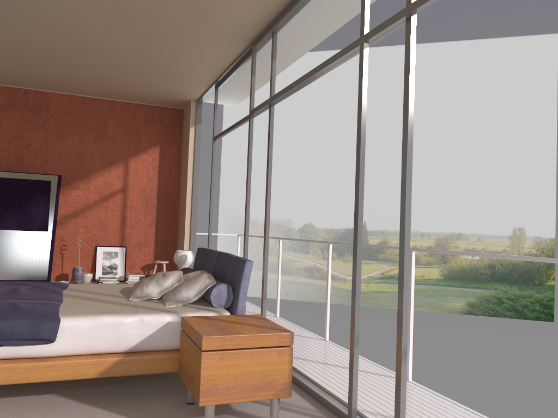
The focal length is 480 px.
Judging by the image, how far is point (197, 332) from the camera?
111 inches

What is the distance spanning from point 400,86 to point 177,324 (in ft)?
72.4

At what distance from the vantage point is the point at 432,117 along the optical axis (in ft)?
74.8

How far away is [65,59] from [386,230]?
19146 millimetres

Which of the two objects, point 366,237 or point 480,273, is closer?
point 480,273

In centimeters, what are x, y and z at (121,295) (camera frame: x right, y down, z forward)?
(-134, 74, 410)

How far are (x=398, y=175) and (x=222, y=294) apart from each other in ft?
67.3

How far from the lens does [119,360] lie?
10.4 ft

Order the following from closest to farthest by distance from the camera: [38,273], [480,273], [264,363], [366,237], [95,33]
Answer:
1. [264,363]
2. [95,33]
3. [38,273]
4. [480,273]
5. [366,237]

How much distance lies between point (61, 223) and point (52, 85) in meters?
2.06

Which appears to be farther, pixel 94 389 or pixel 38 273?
pixel 38 273

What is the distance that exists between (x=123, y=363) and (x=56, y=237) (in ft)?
15.8

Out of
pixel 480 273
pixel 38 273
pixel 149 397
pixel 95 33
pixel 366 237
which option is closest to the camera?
pixel 149 397

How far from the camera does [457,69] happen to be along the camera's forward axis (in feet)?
74.0

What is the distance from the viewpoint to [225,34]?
4948 mm

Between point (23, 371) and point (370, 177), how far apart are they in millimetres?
21575

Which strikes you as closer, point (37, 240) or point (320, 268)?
point (37, 240)

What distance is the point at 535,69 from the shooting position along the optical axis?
21584 millimetres

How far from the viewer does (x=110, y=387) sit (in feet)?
11.4

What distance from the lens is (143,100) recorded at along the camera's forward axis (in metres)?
7.70

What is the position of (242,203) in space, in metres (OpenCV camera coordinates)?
(-1.91, -0.30, 25.46)

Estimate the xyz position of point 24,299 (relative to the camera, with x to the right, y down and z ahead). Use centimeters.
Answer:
(-188, 67, 358)

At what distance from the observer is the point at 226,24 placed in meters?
4.71
